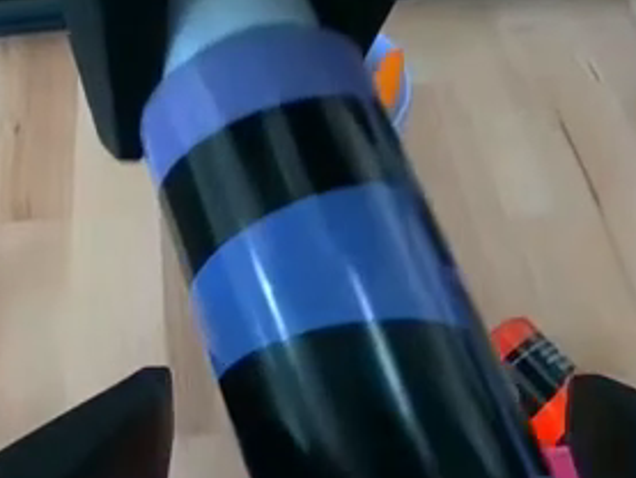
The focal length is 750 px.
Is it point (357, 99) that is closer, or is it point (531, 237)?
point (357, 99)

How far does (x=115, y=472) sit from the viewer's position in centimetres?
8.2

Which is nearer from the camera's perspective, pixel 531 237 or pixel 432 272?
pixel 432 272

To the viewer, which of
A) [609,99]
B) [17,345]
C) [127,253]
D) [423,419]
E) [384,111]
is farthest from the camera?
[609,99]

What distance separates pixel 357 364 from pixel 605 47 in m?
0.442

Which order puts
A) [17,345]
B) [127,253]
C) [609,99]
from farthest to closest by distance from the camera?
[609,99] → [127,253] → [17,345]

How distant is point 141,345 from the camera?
0.334m

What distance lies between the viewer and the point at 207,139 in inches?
3.52

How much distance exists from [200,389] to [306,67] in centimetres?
25.0

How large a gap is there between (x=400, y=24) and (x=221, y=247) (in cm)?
41.5

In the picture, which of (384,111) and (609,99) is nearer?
(384,111)

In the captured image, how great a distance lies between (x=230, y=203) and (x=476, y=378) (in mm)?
34

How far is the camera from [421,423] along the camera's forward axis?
7.4 cm

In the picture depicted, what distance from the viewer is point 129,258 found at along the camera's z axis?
36.2 cm

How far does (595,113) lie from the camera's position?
0.428 metres

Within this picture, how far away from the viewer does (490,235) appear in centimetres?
37.4

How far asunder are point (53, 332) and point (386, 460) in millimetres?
294

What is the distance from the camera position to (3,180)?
15.41 inches

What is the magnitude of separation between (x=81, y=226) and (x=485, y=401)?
327 millimetres

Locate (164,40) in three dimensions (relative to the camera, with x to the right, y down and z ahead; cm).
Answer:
(-2.1, -2.6, 10.0)

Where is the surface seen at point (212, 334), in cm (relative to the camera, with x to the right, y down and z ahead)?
(-1.2, 1.1, 8.7)

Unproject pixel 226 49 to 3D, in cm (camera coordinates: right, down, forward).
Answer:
(-1.1, -2.3, 9.3)

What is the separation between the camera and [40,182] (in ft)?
1.282
